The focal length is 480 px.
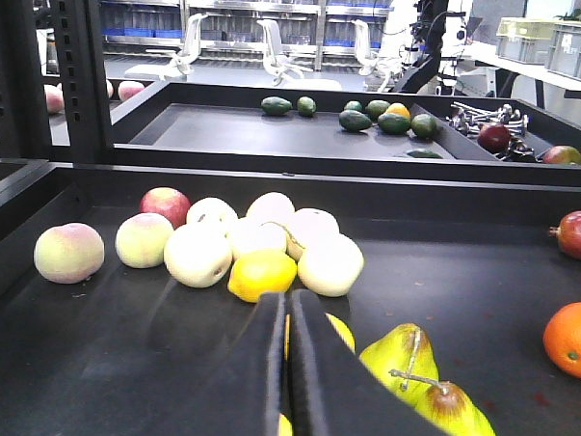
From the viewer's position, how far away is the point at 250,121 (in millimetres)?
1402

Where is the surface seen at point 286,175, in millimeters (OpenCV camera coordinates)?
(-7, -75, 827)

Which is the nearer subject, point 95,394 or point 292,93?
point 95,394

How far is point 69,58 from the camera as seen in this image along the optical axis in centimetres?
76.1

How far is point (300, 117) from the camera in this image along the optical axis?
4.888 ft

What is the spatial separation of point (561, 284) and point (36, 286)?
0.707 meters

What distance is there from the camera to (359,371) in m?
0.082

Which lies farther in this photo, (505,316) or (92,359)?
(505,316)

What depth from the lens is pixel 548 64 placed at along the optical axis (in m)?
2.338

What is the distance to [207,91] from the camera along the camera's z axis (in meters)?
1.551

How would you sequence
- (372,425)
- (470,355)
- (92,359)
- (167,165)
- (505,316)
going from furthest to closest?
(167,165) → (505,316) → (470,355) → (92,359) → (372,425)

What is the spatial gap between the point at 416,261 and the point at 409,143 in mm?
648

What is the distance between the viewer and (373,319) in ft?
1.902

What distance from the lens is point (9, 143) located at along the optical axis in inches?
32.81

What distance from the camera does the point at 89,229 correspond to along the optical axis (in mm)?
626

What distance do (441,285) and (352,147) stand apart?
634 millimetres

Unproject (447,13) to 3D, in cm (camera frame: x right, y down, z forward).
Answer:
(71.3, -92.9, 217.0)

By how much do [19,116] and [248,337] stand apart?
2.925ft

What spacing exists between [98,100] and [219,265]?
42.3 cm

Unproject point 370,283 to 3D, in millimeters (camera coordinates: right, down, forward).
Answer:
(109, 89, 656)

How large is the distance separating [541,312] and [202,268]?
1.418 feet

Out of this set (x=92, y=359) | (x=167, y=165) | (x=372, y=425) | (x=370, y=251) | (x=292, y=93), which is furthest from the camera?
(x=292, y=93)

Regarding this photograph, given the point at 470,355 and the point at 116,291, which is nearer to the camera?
the point at 470,355
